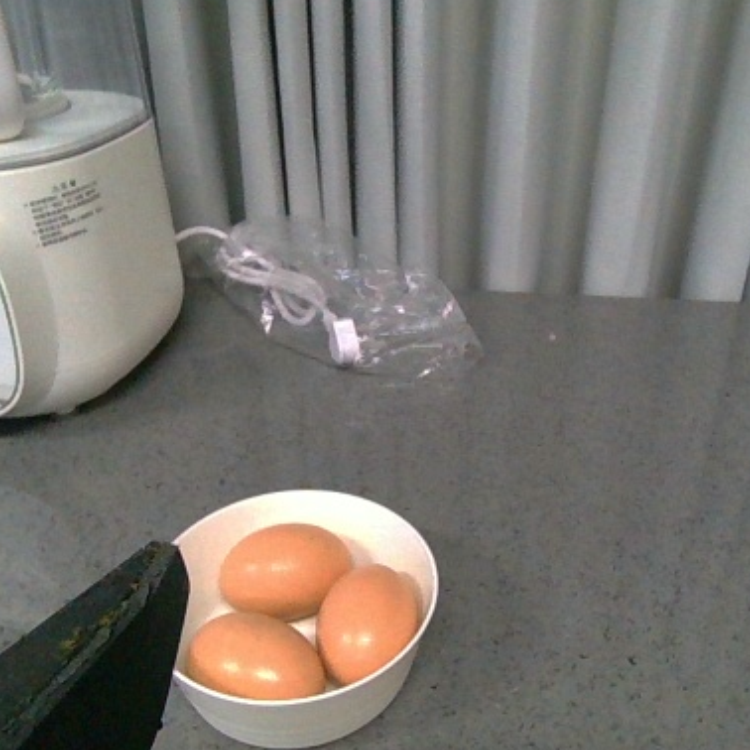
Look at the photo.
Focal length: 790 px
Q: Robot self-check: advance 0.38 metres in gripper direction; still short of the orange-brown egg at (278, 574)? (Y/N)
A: N
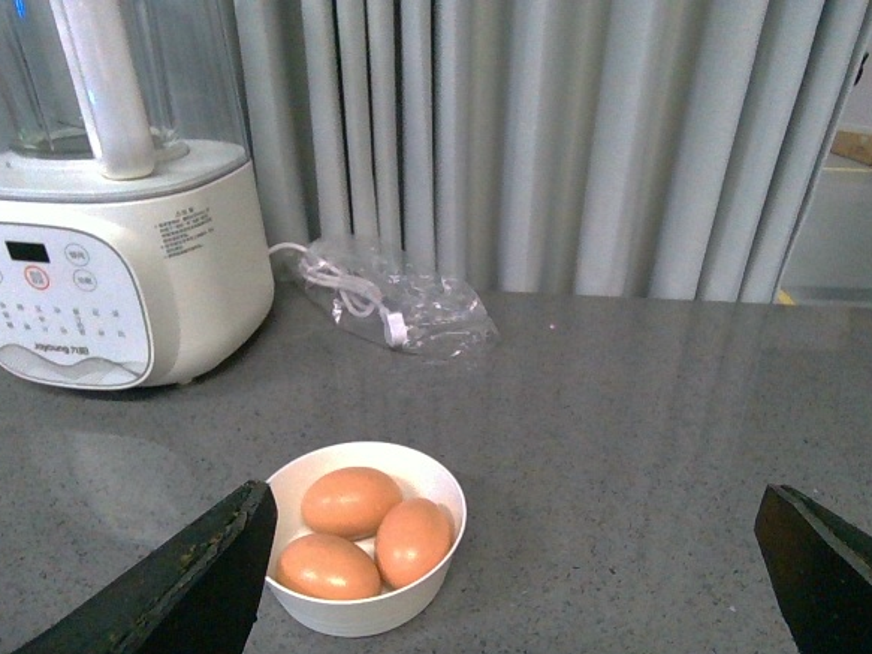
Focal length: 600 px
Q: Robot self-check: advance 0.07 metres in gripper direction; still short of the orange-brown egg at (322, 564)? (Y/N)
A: Y
